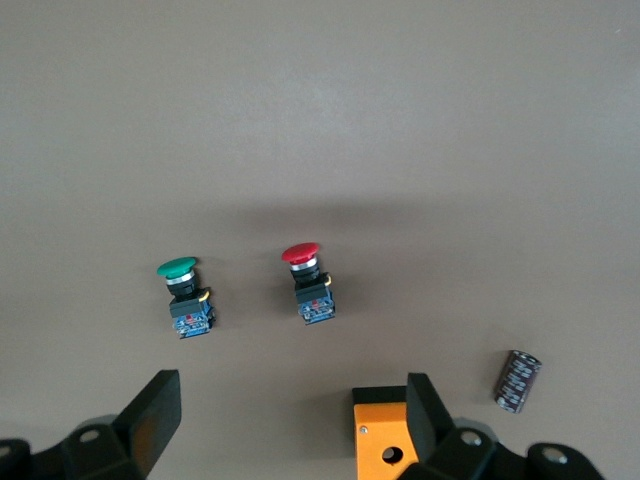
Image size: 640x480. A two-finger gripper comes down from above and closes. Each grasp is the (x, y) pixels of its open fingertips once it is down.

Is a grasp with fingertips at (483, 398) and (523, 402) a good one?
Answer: Yes

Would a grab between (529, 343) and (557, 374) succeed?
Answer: No

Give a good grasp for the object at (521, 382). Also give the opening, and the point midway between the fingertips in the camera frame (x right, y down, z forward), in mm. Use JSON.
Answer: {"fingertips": [[491, 365], [536, 384]], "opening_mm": 59, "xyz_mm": [216, 151, 434]}

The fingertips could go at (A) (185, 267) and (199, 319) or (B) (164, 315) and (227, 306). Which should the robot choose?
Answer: B

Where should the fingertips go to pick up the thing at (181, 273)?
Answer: [[165, 298], [219, 289]]

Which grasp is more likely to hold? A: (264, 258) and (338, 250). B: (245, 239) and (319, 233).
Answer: A

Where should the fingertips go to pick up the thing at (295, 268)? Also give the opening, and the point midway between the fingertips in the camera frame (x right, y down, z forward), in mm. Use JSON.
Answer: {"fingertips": [[277, 269], [334, 252]], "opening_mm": 62, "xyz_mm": [-17, 20, 401]}

